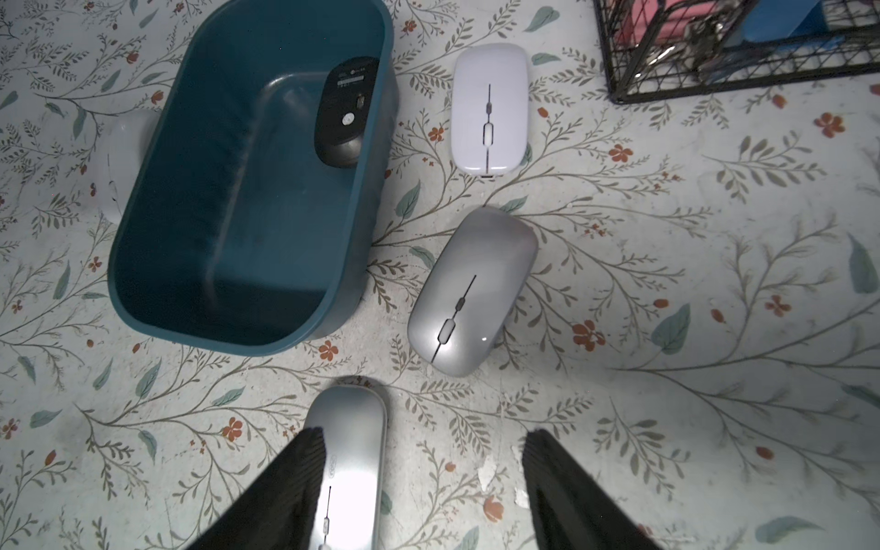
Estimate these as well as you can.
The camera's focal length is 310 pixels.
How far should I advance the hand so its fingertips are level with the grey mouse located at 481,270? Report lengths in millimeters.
~116mm

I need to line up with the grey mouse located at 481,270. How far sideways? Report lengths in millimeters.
right 32mm

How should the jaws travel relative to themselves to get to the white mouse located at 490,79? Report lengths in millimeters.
right 44mm; up 105mm; forward 205mm

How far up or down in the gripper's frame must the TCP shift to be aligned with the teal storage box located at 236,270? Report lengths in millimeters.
down 25mm

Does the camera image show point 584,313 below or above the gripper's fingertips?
above

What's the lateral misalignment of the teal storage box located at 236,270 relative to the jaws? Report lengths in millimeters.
left 160mm

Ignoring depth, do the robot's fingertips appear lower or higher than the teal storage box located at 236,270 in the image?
lower

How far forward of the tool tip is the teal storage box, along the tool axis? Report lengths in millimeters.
~164mm

